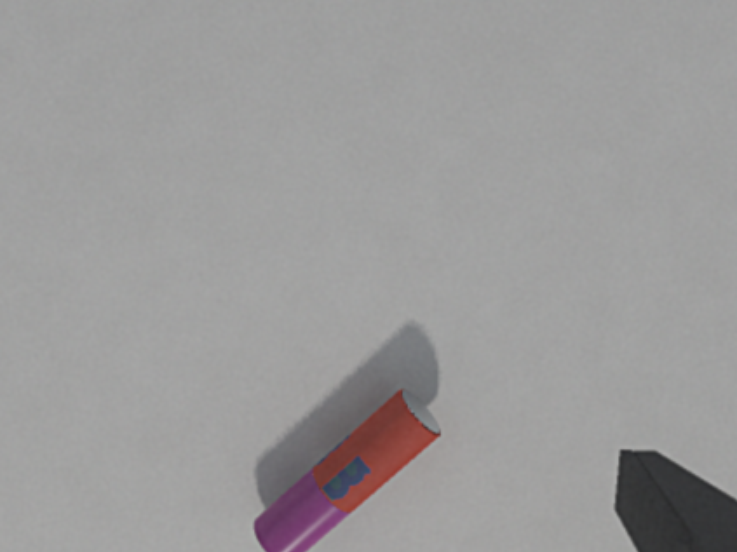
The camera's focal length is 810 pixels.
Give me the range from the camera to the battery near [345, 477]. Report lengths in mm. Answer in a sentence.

Looking through the camera, the battery near [345, 477] is about 187 millimetres away.

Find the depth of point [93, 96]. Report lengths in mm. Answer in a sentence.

Point [93, 96] is at a depth of 173 millimetres.

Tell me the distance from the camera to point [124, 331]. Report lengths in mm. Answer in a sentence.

The depth of point [124, 331] is 189 millimetres.

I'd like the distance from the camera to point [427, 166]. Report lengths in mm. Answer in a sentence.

Point [427, 166] appears at a camera distance of 180 millimetres.

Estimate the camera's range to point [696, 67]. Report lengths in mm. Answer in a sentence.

The photo places point [696, 67] at a depth of 176 millimetres.

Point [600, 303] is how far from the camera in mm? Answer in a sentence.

The camera's distance to point [600, 303] comes out to 192 millimetres.

